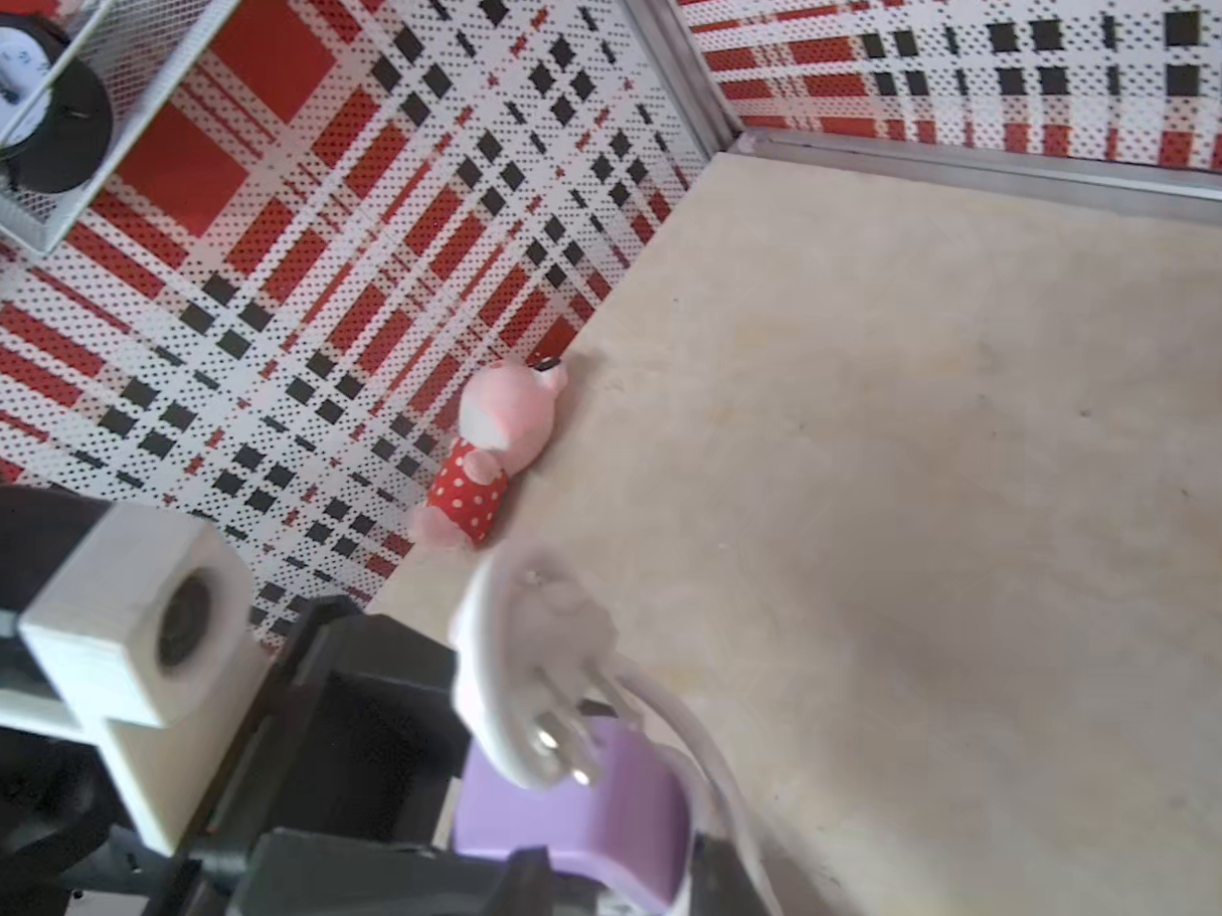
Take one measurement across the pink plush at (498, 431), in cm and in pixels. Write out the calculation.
Physical size ≈ 17.1 cm
Edges: (453, 546), (525, 366)
Size in pixels = √((525 - 453)² + (546 - 366)²) = 194 px
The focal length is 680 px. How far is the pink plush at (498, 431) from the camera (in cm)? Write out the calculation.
Depth = focal length · physical size / size in pixels = 680 · 17.1 / 194 = 59.9 cm
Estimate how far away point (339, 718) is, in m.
0.193
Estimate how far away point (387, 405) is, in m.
0.719
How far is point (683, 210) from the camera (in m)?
0.723
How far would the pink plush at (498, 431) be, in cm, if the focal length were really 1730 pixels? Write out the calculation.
Depth = focal length · physical size / size in pixels = 1730 · 17.1 / 194 = 152.5 cm
